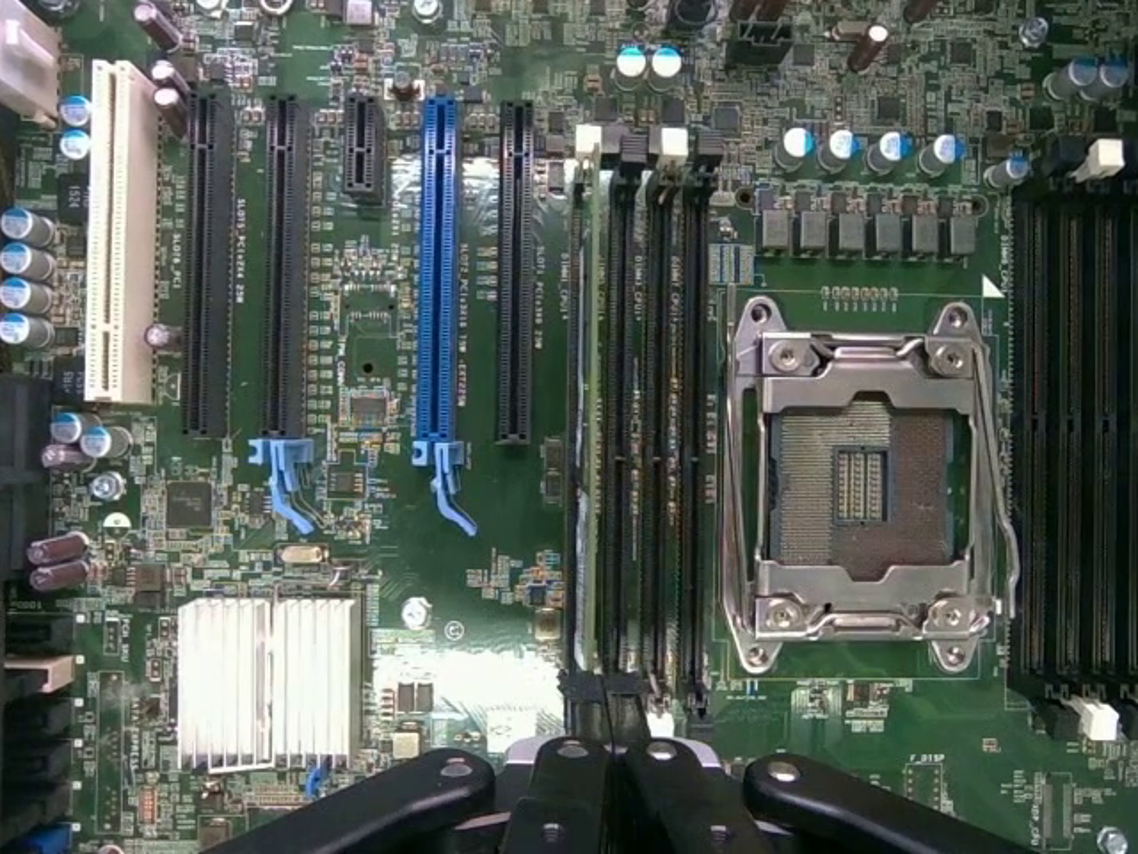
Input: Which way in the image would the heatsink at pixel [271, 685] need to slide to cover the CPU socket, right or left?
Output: right
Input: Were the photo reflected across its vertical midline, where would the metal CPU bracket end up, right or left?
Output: left
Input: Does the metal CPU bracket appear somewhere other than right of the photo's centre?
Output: no
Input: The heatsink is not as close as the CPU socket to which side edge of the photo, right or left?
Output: right
